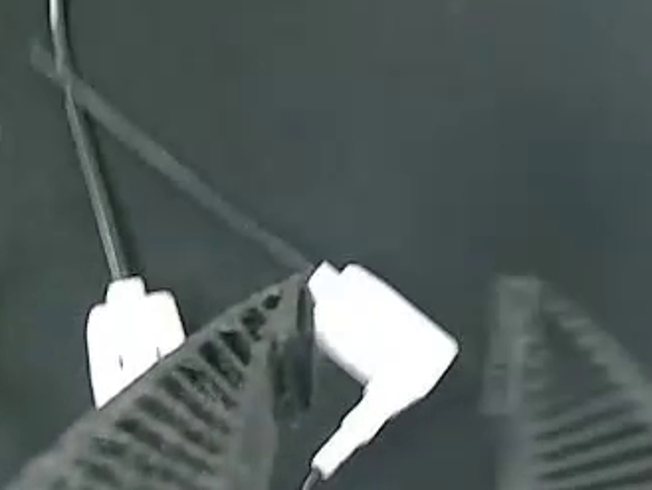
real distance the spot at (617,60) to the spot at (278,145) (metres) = 0.159
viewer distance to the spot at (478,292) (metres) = 0.347
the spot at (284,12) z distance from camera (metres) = 0.357
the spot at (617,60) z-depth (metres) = 0.386
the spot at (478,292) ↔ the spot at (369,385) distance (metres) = 0.059
